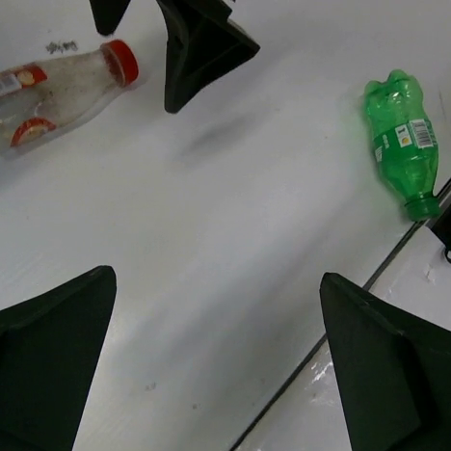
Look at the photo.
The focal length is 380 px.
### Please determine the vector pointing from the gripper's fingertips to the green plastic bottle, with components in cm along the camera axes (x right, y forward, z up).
(17.8, 22.8, 11.6)

